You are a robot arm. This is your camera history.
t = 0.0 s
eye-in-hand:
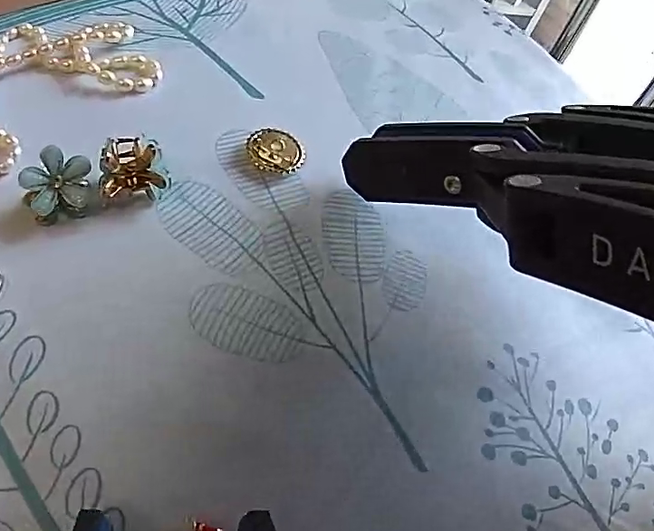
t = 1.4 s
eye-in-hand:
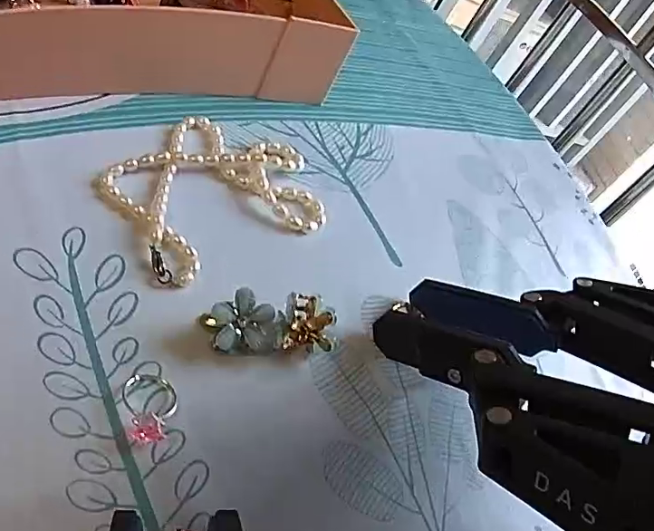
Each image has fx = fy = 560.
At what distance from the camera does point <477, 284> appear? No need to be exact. Around 26 cm
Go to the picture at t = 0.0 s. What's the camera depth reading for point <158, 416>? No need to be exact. Around 13 cm
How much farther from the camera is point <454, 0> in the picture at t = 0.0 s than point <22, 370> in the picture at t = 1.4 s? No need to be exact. 17 cm
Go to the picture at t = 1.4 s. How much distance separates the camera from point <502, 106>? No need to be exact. Around 38 cm
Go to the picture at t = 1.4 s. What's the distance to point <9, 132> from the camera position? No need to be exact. Around 19 cm
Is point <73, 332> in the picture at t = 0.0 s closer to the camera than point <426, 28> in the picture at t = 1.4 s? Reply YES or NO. YES
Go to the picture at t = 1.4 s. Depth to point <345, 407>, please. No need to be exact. Around 19 cm
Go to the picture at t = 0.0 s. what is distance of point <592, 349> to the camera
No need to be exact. Around 19 cm
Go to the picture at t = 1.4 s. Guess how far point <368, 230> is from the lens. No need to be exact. Around 24 cm
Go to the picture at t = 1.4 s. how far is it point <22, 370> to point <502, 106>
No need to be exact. Around 36 cm
